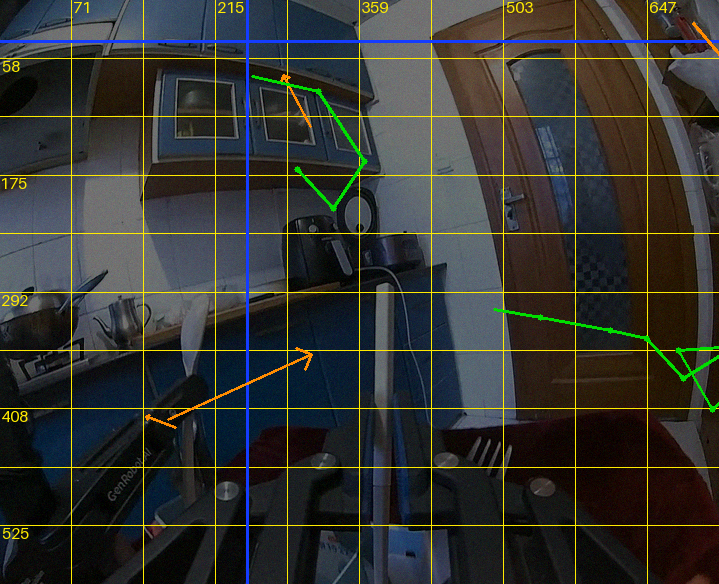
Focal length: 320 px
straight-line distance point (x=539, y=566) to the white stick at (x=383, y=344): 103 millimeters
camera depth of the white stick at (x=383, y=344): 132 millimeters
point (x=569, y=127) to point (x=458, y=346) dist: 1128 millimeters
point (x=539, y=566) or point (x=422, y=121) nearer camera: point (x=539, y=566)
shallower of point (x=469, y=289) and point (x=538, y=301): point (x=538, y=301)
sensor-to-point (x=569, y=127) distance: 901 millimeters
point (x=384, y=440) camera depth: 114 millimeters
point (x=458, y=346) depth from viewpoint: 1452 millimeters
